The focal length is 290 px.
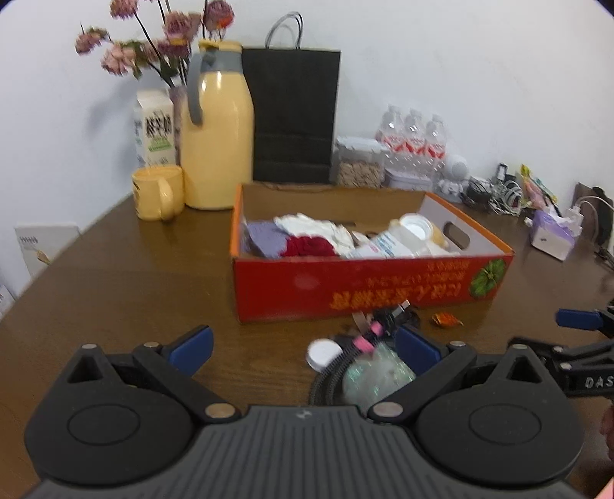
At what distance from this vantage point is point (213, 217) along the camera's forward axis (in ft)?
1.568

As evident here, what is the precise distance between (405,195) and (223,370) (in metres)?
0.410

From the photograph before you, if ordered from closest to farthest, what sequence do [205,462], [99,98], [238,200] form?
[205,462] < [238,200] < [99,98]

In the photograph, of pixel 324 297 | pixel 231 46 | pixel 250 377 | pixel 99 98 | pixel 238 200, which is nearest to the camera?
pixel 250 377

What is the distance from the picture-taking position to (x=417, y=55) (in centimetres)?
58.1

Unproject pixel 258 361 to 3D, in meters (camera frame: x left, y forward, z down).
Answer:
(0.039, 0.226, 0.088)

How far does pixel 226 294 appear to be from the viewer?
11.81 inches

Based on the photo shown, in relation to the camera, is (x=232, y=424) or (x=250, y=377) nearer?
(x=232, y=424)

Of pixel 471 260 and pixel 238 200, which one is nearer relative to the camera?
pixel 471 260

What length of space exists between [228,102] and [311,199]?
0.225 m

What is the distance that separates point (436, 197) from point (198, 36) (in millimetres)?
592

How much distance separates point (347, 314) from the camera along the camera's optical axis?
0.280 m

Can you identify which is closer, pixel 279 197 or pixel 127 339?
pixel 127 339

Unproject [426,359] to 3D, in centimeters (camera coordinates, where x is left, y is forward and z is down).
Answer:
(-5.1, 10.6, 4.3)

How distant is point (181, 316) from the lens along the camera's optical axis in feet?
0.861

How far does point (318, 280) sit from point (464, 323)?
0.180 m

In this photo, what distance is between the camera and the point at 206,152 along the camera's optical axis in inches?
17.89

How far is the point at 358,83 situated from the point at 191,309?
2.157 feet

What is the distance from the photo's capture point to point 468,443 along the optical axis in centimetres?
4.2

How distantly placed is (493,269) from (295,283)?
9.37 inches

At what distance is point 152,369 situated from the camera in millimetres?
74

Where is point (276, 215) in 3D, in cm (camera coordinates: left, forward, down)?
(4.6, 45.5, -6.6)

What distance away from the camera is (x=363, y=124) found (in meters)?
0.683
